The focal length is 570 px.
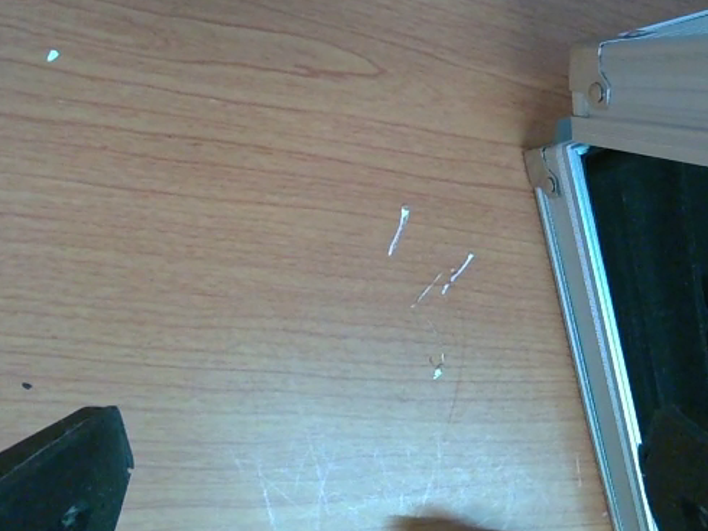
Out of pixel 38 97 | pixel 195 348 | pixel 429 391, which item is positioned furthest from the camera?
pixel 429 391

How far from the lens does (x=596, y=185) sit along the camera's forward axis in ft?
0.640

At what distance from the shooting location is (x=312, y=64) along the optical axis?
7.71 inches

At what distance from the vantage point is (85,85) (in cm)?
18.2

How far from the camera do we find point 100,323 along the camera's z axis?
0.195 meters

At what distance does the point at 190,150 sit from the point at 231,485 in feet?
0.402

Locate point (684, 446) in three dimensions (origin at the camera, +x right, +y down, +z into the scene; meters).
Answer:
(0.049, 0.027, 0.082)

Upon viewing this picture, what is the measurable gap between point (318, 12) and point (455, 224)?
0.092 m

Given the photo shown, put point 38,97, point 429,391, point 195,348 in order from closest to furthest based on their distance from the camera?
point 38,97 → point 195,348 → point 429,391

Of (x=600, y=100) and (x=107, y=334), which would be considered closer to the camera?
(x=600, y=100)

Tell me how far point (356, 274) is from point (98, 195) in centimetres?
9.2

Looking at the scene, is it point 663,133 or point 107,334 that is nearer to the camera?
point 663,133

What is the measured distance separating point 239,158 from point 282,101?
0.025m

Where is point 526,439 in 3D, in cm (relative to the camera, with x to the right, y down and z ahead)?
(7.4, 7.4, 24.0)

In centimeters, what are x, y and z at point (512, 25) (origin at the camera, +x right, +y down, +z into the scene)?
(6.1, -9.2, 20.9)

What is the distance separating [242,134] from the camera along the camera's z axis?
19.5 centimetres

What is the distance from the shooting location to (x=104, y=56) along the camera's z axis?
0.181 m

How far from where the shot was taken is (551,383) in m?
0.238

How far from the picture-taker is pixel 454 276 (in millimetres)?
220

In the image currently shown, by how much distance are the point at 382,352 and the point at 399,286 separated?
0.027m

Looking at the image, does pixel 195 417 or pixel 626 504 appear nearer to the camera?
pixel 195 417

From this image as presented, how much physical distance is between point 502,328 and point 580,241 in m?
0.049

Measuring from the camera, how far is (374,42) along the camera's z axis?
19.9cm
